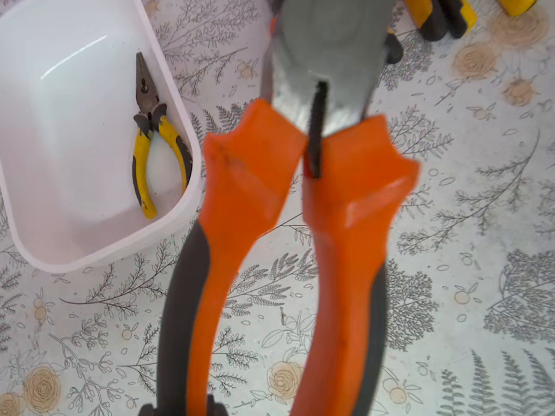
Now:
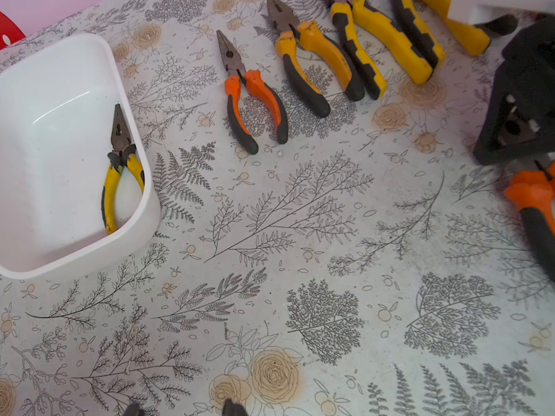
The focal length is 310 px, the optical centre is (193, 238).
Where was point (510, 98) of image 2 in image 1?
moved
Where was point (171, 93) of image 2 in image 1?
[203, 35]
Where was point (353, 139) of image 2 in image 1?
[428, 90]
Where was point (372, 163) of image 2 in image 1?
[452, 120]
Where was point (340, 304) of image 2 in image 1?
[411, 285]
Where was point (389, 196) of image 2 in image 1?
[471, 160]
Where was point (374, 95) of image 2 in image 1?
[458, 33]
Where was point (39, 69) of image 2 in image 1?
[44, 13]
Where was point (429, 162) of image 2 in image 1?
[522, 118]
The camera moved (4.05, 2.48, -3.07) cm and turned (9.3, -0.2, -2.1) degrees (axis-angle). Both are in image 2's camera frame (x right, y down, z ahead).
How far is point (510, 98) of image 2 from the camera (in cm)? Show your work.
Match in image 1: it moved, so can't triangulate
Estimated depth ≈ 20.8 cm
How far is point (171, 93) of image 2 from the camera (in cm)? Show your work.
Match in image 1: (203, 35)
Lens distortion: small, but non-square pixels can throw off triangulation
Estimated depth ≈ 35.2 cm
